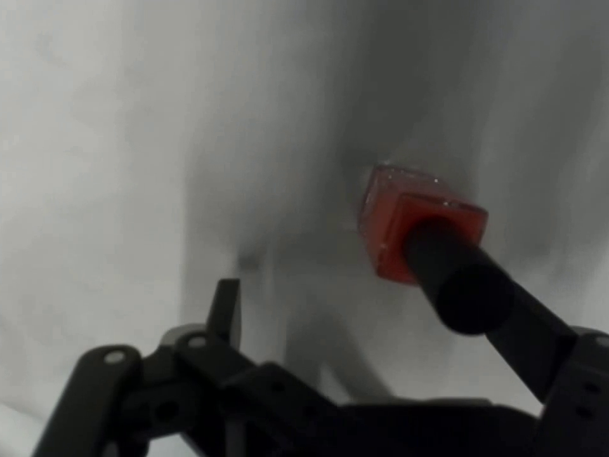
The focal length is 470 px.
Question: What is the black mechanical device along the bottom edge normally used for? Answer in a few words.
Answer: Gripping and picking up objects

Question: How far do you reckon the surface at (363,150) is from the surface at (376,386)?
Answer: 4.0 in.

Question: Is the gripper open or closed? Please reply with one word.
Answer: Open

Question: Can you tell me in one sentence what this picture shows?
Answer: A small, square-sided red object with a black cylindrical top stands on a pale surface, with the dark fingers of a gripper at the bottom of the view.

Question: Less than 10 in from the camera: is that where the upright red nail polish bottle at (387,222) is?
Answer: Yep.

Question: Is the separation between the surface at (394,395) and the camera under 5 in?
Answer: Nope.

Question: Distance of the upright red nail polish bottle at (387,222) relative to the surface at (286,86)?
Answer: 2.5 in.

